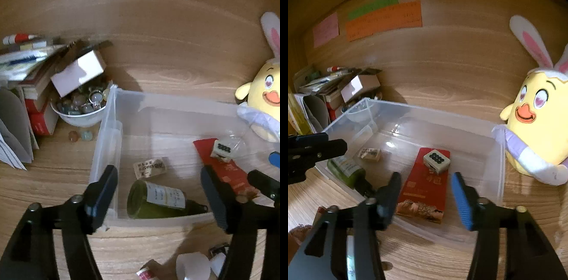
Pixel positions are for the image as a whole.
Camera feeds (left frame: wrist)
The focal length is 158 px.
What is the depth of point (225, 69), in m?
0.305
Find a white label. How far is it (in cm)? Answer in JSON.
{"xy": [157, 200], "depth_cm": 13.9}
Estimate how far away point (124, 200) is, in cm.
17.5
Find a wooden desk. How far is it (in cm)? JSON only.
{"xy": [149, 246], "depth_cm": 14.1}
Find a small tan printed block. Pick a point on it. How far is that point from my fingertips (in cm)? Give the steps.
Where the fingertips would meet: pixel (159, 168), depth: about 13.1 cm
Small tan printed block: pixel (150, 170), depth: about 19.5 cm
Ahead = object depth - fingertip depth = 19.5 - 13.1 = 6.4 cm
Right of the fingertips: about -1.1 cm
Down from the fingertips: about 2.0 cm
Distance = sqrt(ahead^2 + right^2 + down^2) = sqrt(6.4^2 + (-1.1)^2 + 2.0^2) = 6.8 cm
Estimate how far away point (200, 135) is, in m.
0.274
